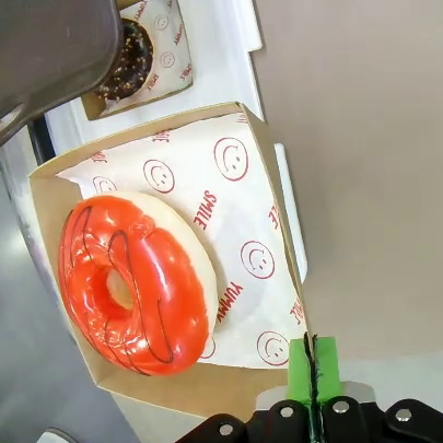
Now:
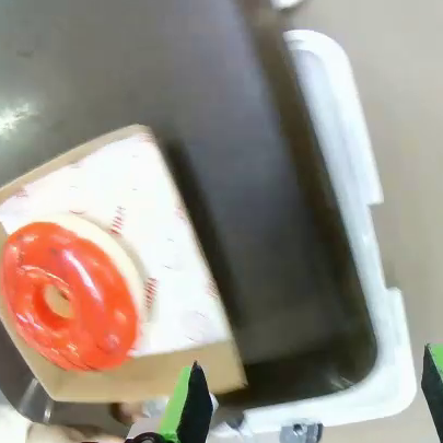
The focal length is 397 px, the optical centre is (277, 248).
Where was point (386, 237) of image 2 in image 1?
[271, 93]
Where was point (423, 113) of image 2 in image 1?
out of view
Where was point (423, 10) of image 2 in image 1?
out of view
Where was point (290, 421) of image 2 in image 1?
hidden
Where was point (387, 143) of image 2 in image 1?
[275, 1]
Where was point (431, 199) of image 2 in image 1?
[319, 57]
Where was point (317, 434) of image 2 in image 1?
hidden
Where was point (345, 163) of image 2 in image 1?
[229, 17]
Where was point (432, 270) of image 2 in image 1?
[321, 133]
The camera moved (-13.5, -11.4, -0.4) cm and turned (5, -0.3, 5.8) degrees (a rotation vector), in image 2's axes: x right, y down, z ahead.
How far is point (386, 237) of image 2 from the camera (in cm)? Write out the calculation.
In image 1: (271, 93)
Lens distortion: too large to triangulate
Depth ≈ 41.3 cm
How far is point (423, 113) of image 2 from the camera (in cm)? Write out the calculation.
In image 1: out of view, so can't triangulate
Depth ≈ 36.1 cm
